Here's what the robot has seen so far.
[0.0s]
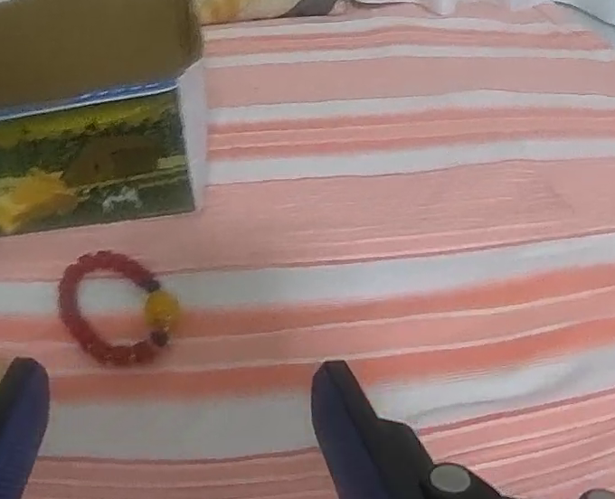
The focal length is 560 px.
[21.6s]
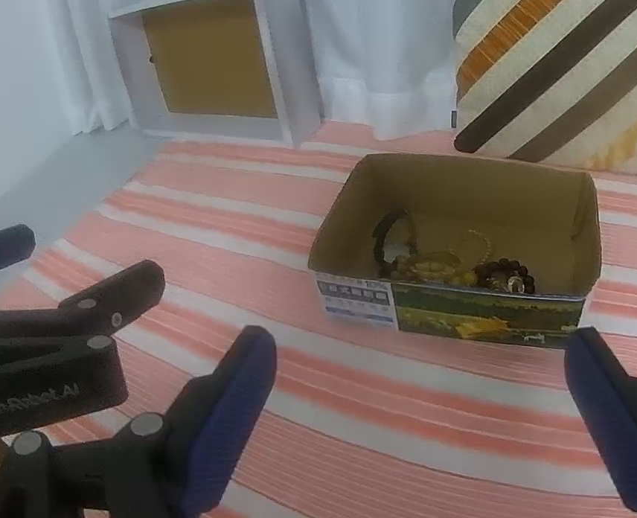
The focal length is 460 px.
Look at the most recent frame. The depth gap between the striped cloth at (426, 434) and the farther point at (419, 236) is 184 millimeters.
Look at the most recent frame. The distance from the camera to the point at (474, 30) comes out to 577 millimeters.
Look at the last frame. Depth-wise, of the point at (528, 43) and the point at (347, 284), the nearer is the point at (347, 284).
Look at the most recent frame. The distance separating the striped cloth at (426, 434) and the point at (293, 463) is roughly 124 millimeters.
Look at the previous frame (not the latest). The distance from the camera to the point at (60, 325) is 244 millimeters.
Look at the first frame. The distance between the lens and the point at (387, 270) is 280 millimeters.
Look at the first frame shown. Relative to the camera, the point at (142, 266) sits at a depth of 275 millimeters.
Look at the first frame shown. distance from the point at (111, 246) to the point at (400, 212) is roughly 163 millimeters
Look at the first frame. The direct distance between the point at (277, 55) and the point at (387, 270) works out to 296 millimeters.
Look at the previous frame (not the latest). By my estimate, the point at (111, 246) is 286 millimeters from the camera.
